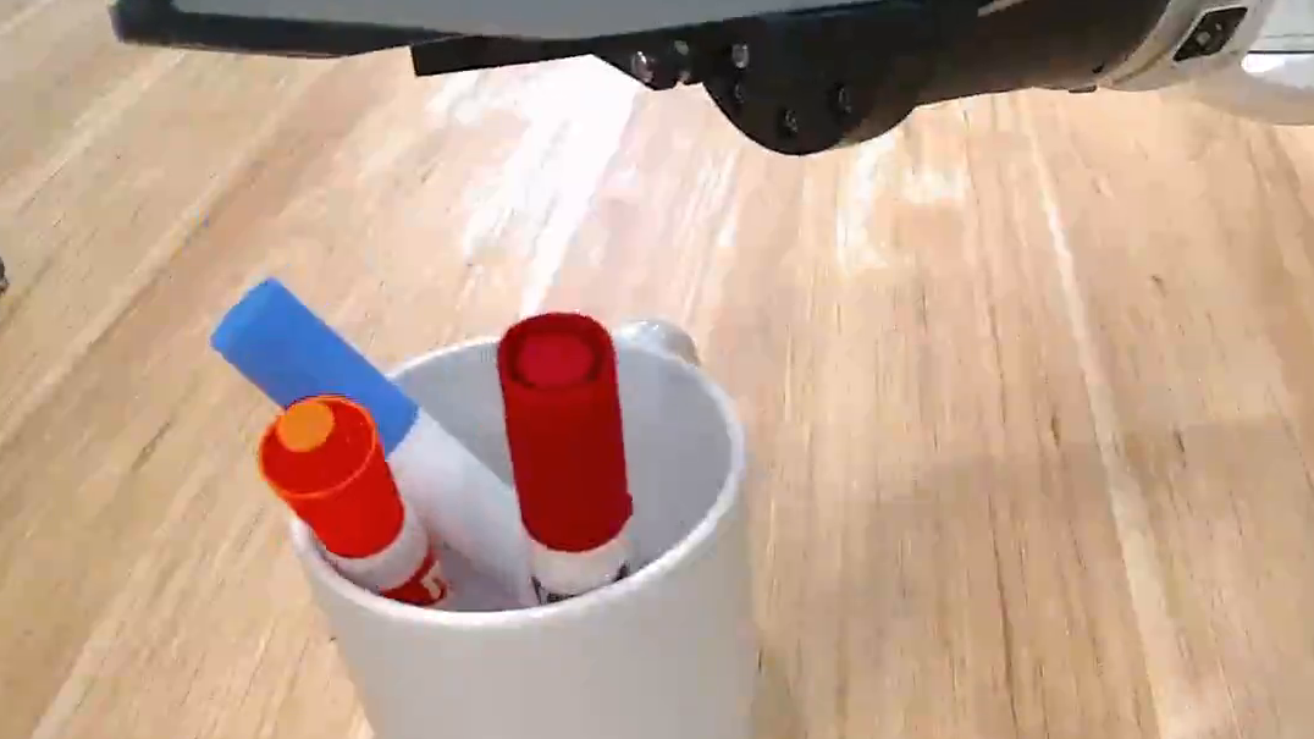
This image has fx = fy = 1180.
**From the red-capped marker at (559, 433) to the orange-capped marker at (331, 478): what is the 3D move in camera-relative left/right, up/down and forward/back?**
Left by 1.4 inches, then down by 0.2 inches, then forward by 0.1 inches

**is a 2 inches opening between the fingers wide enough for the red-capped marker at (559, 433)? Return a boolean.**
True

**Which direction, right or left, would a robot push the blue-capped marker at (321, 369) to get it to the mug at (559, 679)?**
Right

